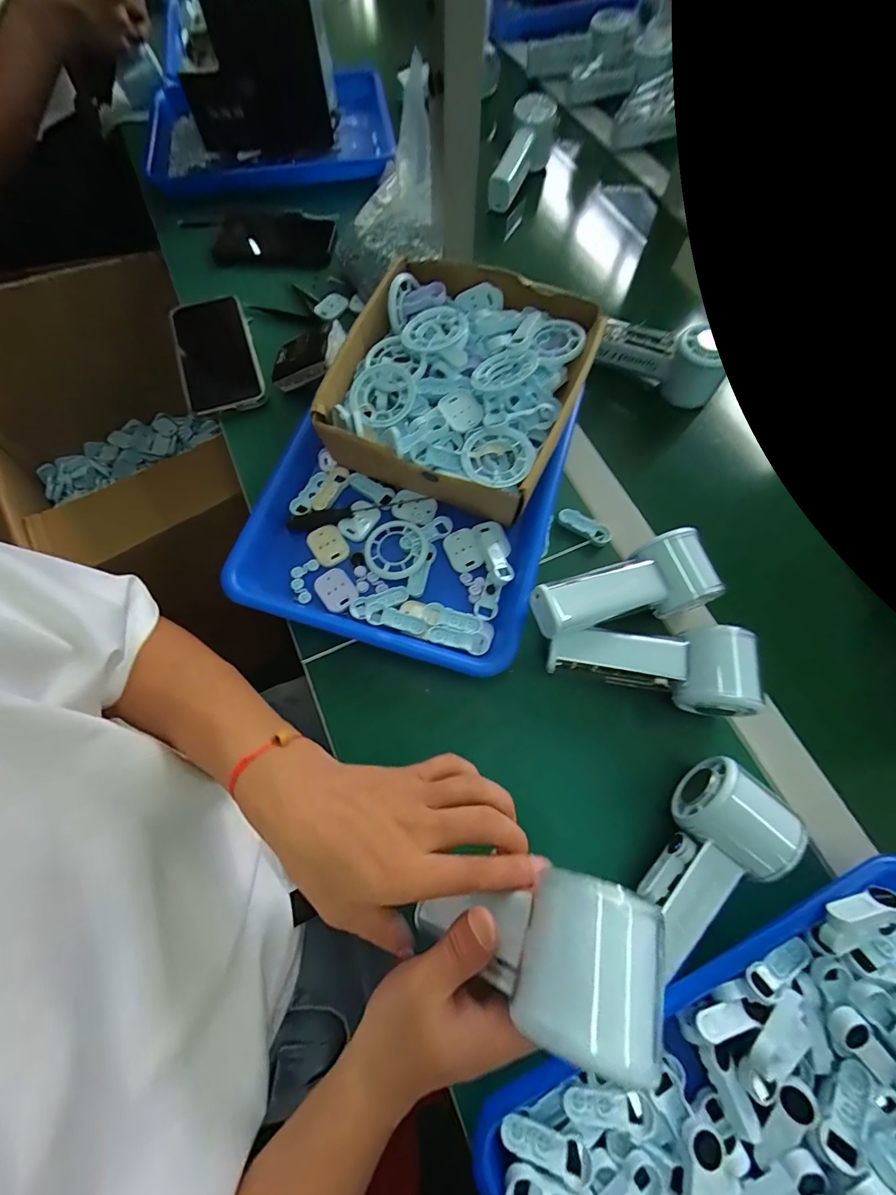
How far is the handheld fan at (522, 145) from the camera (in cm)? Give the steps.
Edge pixels: (544, 93), (502, 214)
Real size ≈ 16.6 cm
Apparent size = √((544 − 502)² + (214 − 93)²) = 128 px
Focal length ≈ 440 px
Distance from the camera = focal length × real size ÷ apparent size = 440 × 16.6 ÷ 128 = 57.1 cm
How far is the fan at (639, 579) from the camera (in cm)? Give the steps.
Edge pixels: (540, 629), (709, 558)
Real size ≈ 14.9 cm
Apparent size = √((709 − 540)² + (629 − 558)²) = 183 px
Distance from the camera = focal length × real size ÷ apparent size = 440 × 14.9 ÷ 183 = 35.8 cm
